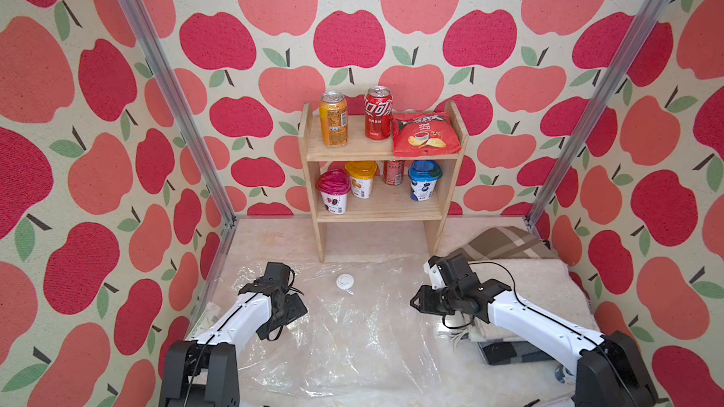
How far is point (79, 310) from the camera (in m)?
0.61
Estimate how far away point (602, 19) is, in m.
0.78
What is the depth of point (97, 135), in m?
0.64
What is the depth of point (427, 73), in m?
0.89
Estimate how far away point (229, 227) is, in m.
1.26
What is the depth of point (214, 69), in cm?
86.5
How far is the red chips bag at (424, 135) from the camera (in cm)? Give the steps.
Physical span ≈ 16.0 cm
Endpoints: (391, 135), (458, 135)
Span in pixels = 458 - 391 = 67 px
Focal length ≈ 320 px
Distance from the camera = focal length · physical span / span in pixels = 320 · 16.0 / 67 = 76.4 cm
